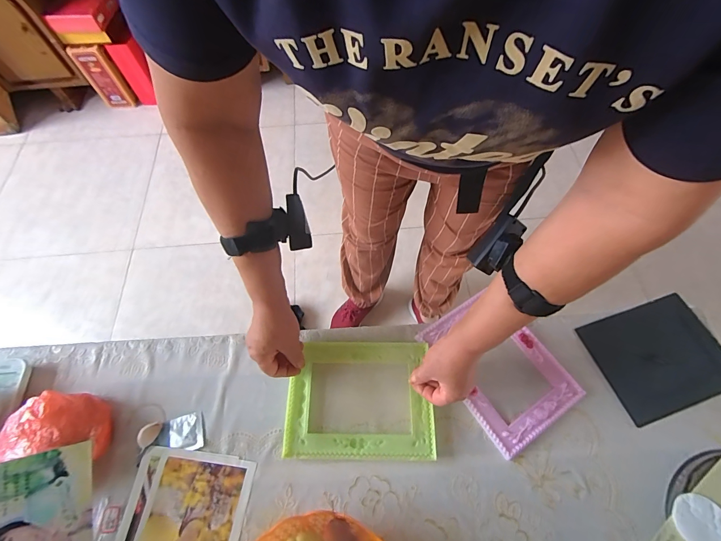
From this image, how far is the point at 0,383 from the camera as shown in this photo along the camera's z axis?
0.49m

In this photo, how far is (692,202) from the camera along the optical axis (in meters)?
0.23

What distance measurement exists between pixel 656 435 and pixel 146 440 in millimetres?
720

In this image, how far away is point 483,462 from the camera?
464 mm

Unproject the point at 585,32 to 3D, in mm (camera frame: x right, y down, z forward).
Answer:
(105, -110, 156)

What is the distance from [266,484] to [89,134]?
1.69m

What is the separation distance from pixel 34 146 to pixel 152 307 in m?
1.00

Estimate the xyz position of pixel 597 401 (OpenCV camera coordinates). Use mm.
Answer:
(350, 194, 496)

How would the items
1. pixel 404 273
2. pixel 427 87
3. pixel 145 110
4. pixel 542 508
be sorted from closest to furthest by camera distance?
pixel 427 87
pixel 542 508
pixel 404 273
pixel 145 110

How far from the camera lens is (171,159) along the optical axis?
1.36 metres

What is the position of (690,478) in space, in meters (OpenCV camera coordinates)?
(0.419, 0.264, 0.426)

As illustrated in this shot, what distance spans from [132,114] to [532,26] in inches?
71.20

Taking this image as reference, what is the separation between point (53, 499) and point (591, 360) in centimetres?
76.0

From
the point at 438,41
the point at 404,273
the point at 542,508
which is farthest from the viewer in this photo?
the point at 404,273

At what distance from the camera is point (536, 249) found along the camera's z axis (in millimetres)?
322

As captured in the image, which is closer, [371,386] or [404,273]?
[371,386]

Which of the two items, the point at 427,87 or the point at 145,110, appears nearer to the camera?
the point at 427,87

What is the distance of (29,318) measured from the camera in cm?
109.6

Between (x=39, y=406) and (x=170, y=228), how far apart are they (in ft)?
3.02

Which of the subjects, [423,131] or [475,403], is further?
[475,403]

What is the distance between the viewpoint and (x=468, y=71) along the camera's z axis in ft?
0.65

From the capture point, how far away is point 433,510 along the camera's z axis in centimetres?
43.8

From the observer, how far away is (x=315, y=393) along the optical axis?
1.615 feet
